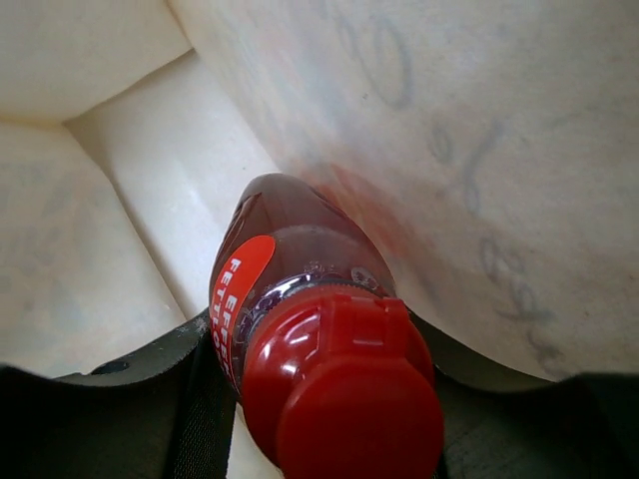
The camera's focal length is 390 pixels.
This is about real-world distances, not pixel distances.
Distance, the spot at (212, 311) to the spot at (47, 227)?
Around 137 millimetres, point to point.
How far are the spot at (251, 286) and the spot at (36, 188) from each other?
About 157 millimetres, straight-line.
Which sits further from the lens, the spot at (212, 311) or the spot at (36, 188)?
I'd go with the spot at (36, 188).
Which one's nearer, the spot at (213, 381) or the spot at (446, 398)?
The spot at (446, 398), it seems.
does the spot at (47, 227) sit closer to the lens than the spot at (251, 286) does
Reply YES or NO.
NO
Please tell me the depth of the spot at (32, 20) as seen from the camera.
The depth is 140 millimetres.
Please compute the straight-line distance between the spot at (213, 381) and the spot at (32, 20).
approx 144 millimetres
